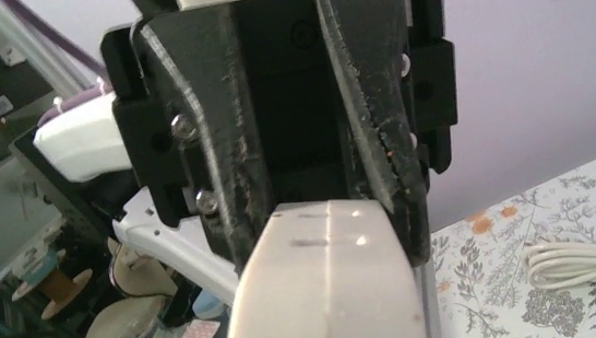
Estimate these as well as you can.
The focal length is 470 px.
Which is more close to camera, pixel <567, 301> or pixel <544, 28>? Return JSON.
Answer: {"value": "pixel <567, 301>"}
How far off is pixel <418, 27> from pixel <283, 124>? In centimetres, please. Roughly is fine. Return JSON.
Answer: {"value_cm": 5}
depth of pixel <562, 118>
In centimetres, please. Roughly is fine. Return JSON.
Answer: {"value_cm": 61}
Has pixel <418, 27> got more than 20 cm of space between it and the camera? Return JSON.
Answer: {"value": false}
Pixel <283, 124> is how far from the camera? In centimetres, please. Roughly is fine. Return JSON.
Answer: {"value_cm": 14}
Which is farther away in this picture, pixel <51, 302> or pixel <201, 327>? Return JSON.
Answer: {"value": "pixel <51, 302>"}
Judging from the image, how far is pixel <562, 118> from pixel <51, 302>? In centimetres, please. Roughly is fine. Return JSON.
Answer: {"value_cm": 319}
